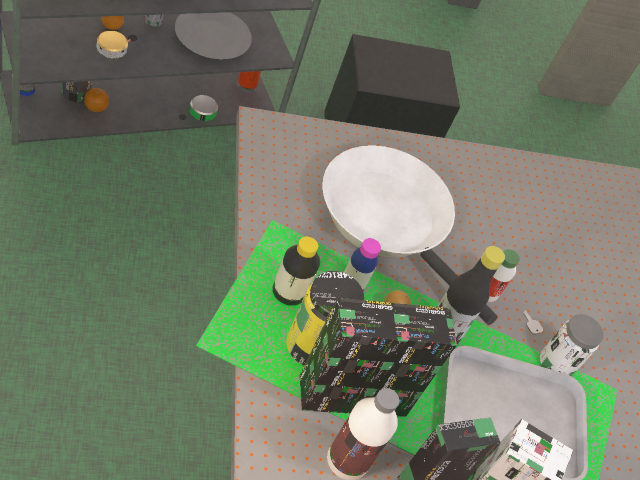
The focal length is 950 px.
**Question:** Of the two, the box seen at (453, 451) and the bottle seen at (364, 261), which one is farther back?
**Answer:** the bottle

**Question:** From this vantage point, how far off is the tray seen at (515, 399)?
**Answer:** 1.50 m

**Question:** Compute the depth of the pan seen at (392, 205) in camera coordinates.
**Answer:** 1.69 m

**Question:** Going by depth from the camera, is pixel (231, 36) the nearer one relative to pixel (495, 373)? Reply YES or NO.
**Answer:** NO

